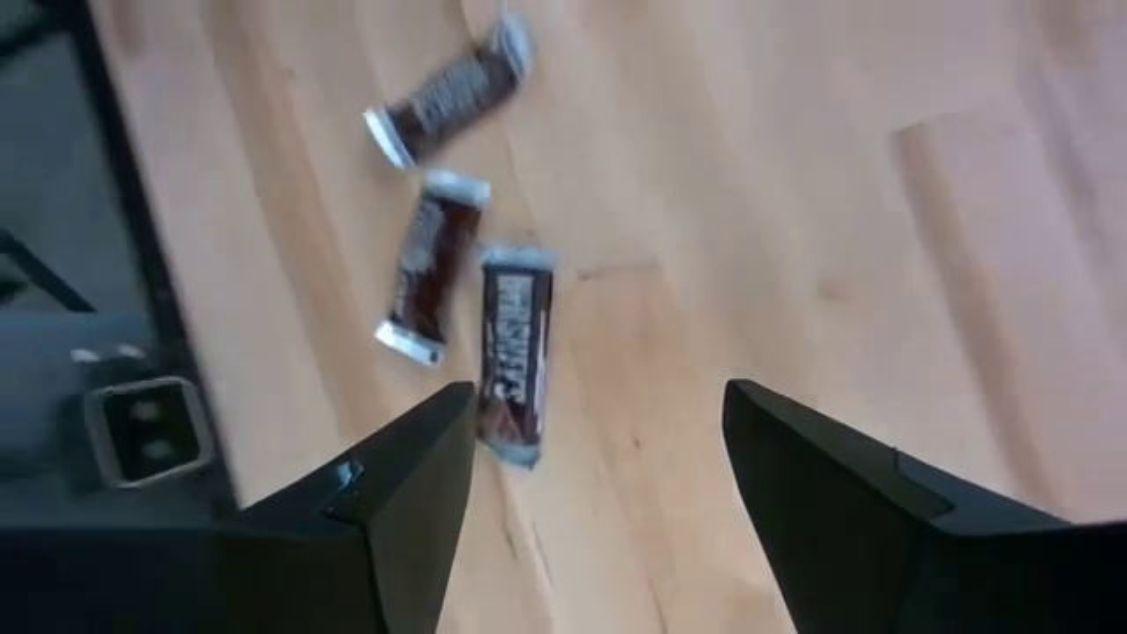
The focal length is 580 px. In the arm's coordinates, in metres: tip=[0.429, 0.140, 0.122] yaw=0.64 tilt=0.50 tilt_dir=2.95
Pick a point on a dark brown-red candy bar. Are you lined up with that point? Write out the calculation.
Dark brown-red candy bar: at (518, 266)
Where the gripper would land: (696, 362)
Error right in the picture ≈ -0.068 m
Error up in the picture ≈ 0.038 m
Picture right, in the arm's axes = (cos(yaw), sin(yaw)) = (cos(0.64), sin(0.64)) = (0.802, 0.597)
Picture up, in the arm's axes = (-sin(yaw), cos(yaw)) = (-0.597, 0.802)
Move = error right × picture right + error up × picture up = -0.068 × (0.802, 0.597) + 0.038 × (-0.597, 0.802) = (-0.077, -0.010) m
New position = tip + move = (0.429, 0.140) + (-0.077, -0.010) = (0.352, 0.130) m
Distance to move = √((-0.077)² + (-0.010)²) = 0.078 m
Lined up (within 0.02 m)? 0.078 ≥ 0.02, so no
